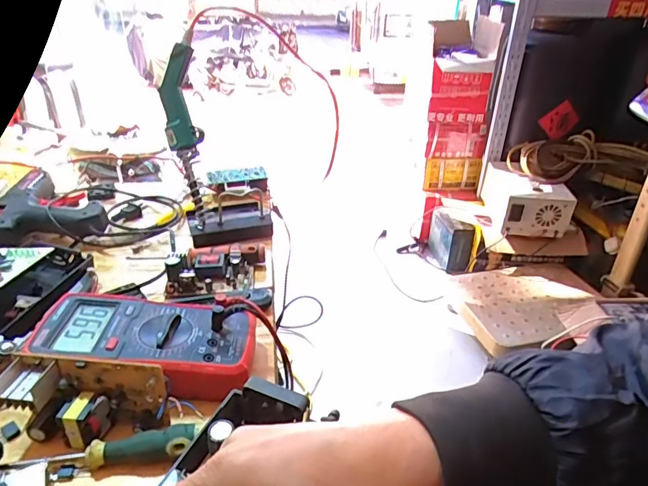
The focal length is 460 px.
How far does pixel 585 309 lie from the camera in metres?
1.083

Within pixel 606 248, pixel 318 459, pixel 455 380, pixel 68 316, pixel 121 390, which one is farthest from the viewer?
pixel 606 248

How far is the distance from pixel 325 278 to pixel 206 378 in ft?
4.914

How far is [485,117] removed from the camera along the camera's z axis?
1.496 metres

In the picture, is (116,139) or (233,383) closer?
(233,383)

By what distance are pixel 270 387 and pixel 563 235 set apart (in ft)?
4.324

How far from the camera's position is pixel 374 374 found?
1187 millimetres

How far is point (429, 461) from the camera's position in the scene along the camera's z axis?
0.717 ft

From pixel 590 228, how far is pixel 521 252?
0.217 metres

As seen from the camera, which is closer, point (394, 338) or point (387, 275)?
point (394, 338)

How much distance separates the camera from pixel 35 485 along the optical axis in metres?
0.310

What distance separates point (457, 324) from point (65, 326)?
1.124 m

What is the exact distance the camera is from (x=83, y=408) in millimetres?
343

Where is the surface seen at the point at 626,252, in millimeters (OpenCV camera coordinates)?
(834, 26, 1267)

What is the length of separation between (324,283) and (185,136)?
131.8 centimetres

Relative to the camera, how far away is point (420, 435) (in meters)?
0.229

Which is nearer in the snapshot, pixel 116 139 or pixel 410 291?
pixel 116 139

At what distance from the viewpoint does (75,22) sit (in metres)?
1.679

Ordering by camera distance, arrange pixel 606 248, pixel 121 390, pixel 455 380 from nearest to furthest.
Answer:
pixel 121 390 → pixel 455 380 → pixel 606 248

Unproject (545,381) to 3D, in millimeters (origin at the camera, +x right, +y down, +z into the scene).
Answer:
(123, 77, 256)

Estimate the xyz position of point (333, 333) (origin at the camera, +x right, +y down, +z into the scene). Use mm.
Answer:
(29, 267, 1358)

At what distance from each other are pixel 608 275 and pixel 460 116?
0.645 m

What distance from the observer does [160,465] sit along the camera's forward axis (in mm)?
335
